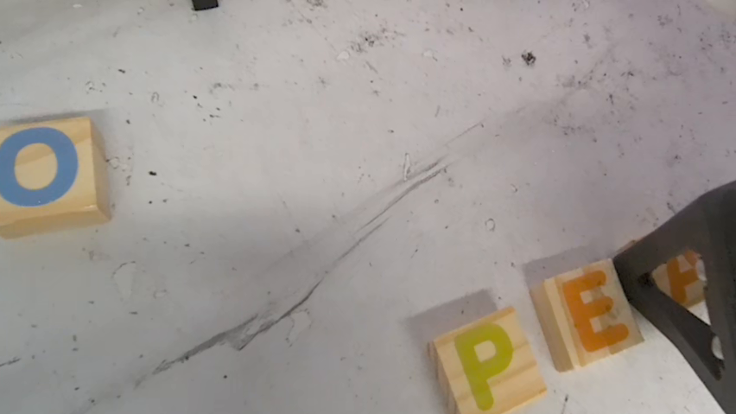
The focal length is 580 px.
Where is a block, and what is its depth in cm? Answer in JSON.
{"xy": [46, 158], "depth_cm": 17.8}
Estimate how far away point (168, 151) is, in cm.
20.1
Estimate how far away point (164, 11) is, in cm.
21.7
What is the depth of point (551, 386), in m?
0.21
